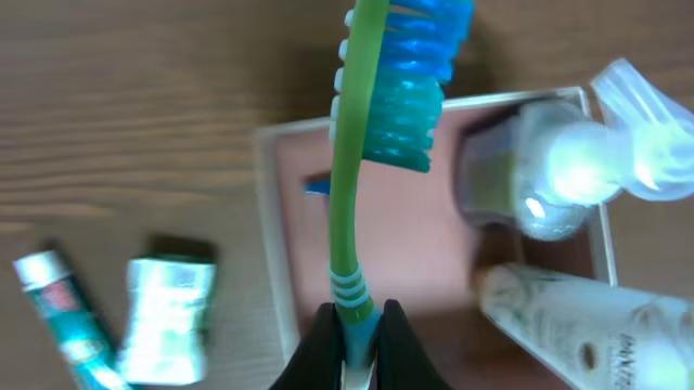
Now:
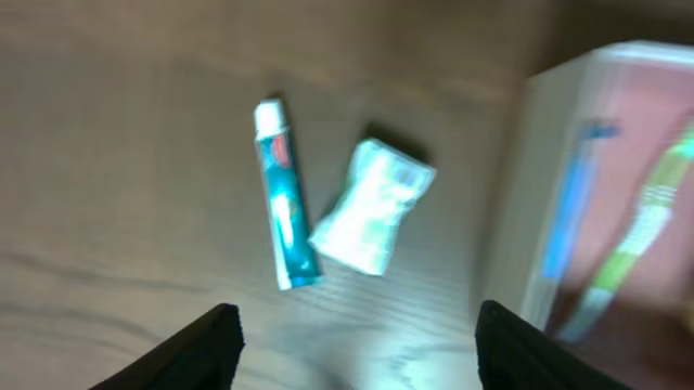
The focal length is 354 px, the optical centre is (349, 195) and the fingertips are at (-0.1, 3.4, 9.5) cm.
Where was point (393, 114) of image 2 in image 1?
[168, 223]
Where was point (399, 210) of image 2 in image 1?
[191, 313]
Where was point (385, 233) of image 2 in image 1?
[186, 339]
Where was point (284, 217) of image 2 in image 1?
[84, 358]
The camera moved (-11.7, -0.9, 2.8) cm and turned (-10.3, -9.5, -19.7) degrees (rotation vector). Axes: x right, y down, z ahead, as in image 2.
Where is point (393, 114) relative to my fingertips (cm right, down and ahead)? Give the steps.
Match in image 1: (168, 223)
Lens distortion: small
Without the rotation = (168, 223) rotated by (10.3, 9.5, 19.7) degrees = (245, 111)
Shift in x = 245 − 393 = -148 px
Pixels from centre = 245 − 349 = -104 px
Depth = (focal length × move right − pixels from centre × move ahead) / shift = (354 × (-11.7) − (-104) × 2.8) / (-148) = (-4141.8 − (-291.2)) / (-148) = -3850.6 / (-148) = 26.0 cm
Right of the camera = (x − centre x) × depth / focal length = (393 − 349) × 26.0 / 354 = 3.2 cm
Down from the camera = (y − centre y) × depth / focal length = (114 − 195) × 26.0 / 354 = -5.9 cm
Offset = (right, down, depth) − fingertips = (3.2, -5.9, 26.0) − (-0.1, 3.4, 9.5) = (3.3, -9.3, 16.5) cm
Between the fingers? no
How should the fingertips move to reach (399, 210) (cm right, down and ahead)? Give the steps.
Match in image 1: (191, 313)
Lens distortion: small
Without the rotation = (191, 313) rotated by (10.3, 9.5, 19.7) degrees = (243, 197)
Shift in x = 243 − 399 = -156 px
Pixels from centre = 243 − 349 = -106 px
Depth = (focal length × move right − pixels from centre × move ahead) / shift = (354 × (-11.7) − (-106) × 2.8) / (-156) = (-4141.8 − (-296.8)) / (-156) = -3845 / (-156) = 24.6 cm
Right of the camera = (x − centre x) × depth / focal length = (399 − 349) × 24.6 / 354 = 3.5 cm
Down from the camera = (y − centre y) × depth / focal length = (210 − 195) × 24.6 / 354 = 1.0 cm
Offset = (right, down, depth) − fingertips = (3.5, 1.0, 24.6) − (-0.1, 3.4, 9.5) = (3.6, -2.4, 15.1) cm
Between the fingers? no
